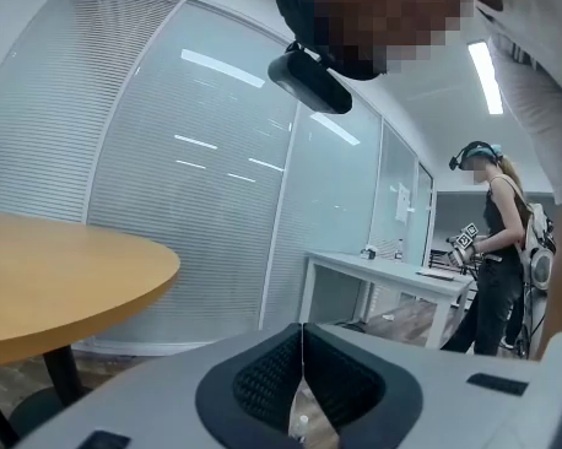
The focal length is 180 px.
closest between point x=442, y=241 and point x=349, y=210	point x=349, y=210
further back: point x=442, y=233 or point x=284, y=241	point x=442, y=233
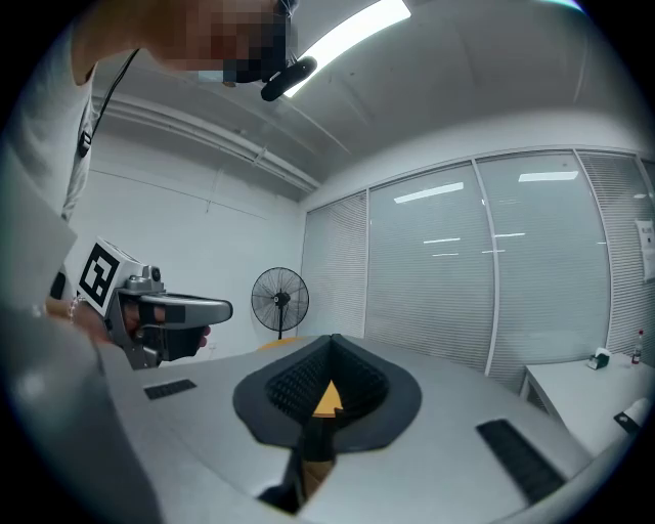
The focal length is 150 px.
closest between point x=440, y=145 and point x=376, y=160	point x=440, y=145
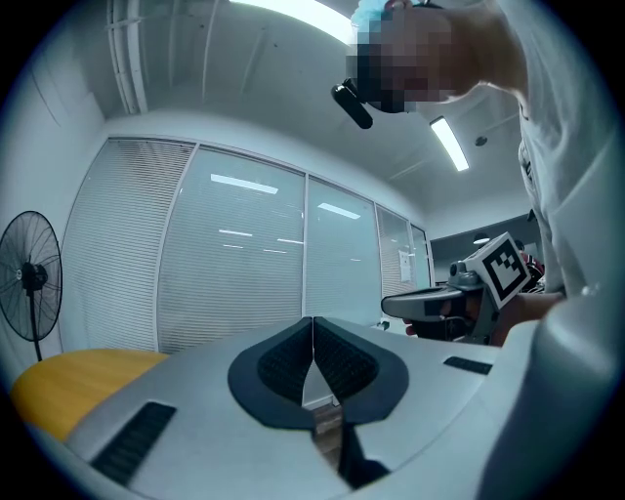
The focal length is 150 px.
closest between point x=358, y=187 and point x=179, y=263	point x=179, y=263
